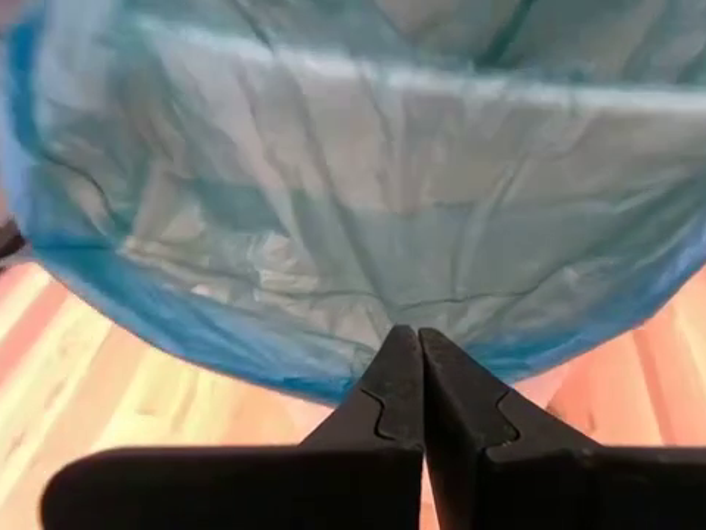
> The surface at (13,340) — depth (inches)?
The depth of the surface at (13,340) is 16.3 in.
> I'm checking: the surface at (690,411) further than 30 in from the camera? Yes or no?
No.
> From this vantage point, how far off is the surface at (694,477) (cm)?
The range from the camera to the surface at (694,477) is 3.4 cm.
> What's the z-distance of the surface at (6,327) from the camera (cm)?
The surface at (6,327) lies at roughly 42.4 cm from the camera.
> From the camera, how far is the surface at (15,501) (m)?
The z-distance from the camera to the surface at (15,501) is 0.321 m.
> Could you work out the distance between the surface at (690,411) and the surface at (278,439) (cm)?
The distance of the surface at (690,411) from the surface at (278,439) is about 30.4 cm.
